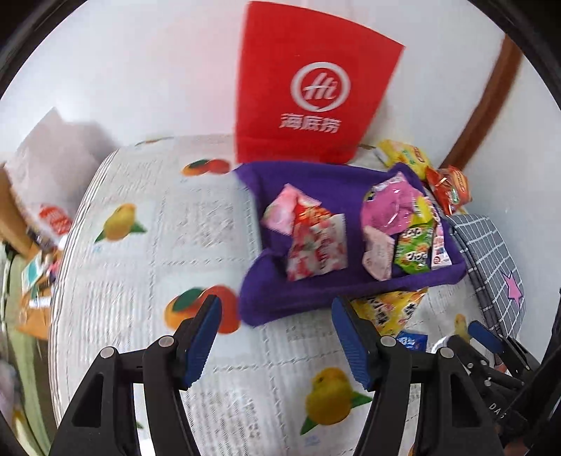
Question: Tell me the distance from the camera to the point at (288, 157). Measure in centimeters.
Answer: 35.4 cm

Question: Between the point at (334, 136) and the point at (123, 274), which is further from where the shot was taken?
Answer: the point at (334, 136)

Question: Report the depth value at the point at (225, 284). Measure in centimeters.
Answer: 22.5 cm

